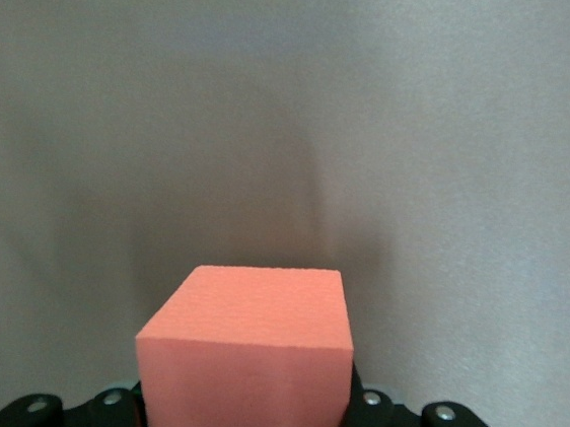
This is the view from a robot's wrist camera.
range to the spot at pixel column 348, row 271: 16.3 cm
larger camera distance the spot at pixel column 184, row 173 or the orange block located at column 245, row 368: the spot at pixel column 184, row 173
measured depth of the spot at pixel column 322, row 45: 15.3 cm
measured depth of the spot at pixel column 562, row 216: 14.7 cm
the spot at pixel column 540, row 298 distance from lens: 15.2 cm
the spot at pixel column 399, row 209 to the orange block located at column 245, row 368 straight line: 8.8 cm
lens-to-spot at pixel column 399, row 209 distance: 15.7 cm
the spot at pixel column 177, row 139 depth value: 16.7 cm
